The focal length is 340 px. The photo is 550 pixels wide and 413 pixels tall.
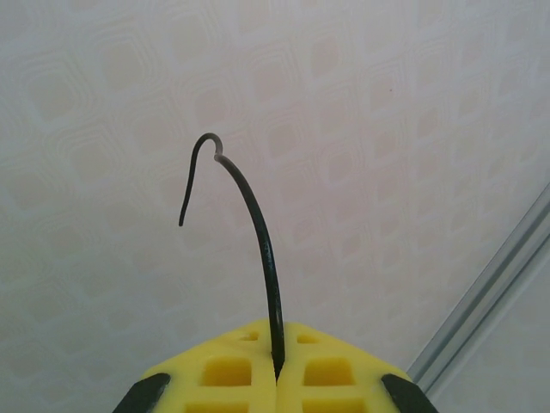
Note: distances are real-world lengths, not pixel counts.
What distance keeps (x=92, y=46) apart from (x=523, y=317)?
54.8 centimetres

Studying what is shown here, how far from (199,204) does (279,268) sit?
0.361 ft

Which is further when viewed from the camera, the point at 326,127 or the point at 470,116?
the point at 470,116

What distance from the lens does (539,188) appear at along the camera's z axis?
42.0 centimetres

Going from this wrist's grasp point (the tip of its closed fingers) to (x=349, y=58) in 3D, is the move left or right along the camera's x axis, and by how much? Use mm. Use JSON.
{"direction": "right", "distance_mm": 58}

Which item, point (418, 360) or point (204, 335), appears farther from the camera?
point (418, 360)

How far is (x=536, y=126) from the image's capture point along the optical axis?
14.49 inches

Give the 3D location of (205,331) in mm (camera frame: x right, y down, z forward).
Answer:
(-72, 128, 354)

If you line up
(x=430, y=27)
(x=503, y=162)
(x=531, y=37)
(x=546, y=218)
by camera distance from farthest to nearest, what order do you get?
(x=546, y=218), (x=503, y=162), (x=531, y=37), (x=430, y=27)

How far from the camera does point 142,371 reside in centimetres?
35.3

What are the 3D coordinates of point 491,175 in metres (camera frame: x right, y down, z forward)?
(0.245, -0.038, 0.381)

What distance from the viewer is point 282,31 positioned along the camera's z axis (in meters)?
0.241

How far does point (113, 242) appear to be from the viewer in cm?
27.8

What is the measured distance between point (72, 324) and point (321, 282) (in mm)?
245

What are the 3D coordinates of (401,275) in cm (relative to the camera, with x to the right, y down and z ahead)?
(15.4, 8.1, 41.0)

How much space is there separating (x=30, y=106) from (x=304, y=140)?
0.197 metres

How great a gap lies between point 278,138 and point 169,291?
172mm

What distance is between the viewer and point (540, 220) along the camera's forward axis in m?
0.426

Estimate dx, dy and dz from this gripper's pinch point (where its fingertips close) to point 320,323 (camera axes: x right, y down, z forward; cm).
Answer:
(5.3, 10.1, 31.1)

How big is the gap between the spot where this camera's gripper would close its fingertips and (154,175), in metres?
0.203

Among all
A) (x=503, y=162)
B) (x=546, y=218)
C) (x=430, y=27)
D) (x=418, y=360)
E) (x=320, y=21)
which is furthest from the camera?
(x=418, y=360)

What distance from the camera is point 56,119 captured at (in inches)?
8.89

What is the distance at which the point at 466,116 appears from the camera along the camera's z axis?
329 mm

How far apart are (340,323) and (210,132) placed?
28.5 centimetres

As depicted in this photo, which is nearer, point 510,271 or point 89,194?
point 89,194

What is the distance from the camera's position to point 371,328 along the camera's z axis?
439mm

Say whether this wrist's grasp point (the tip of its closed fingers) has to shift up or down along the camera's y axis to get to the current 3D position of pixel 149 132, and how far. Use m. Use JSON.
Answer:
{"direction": "up", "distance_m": 0.091}
